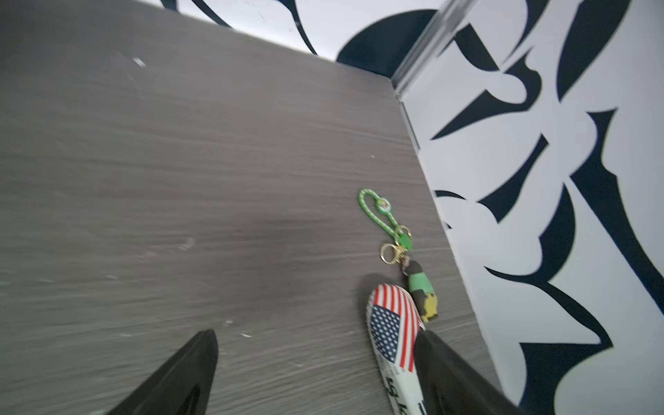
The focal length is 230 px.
lateral and vertical TCP move to the matte grey wood grain near [185, 172] (centimeters; positive means right and up) = -14, +1
forward reach from fingertips to the matte grey wood grain near [185, 172] (centimeters) = 17
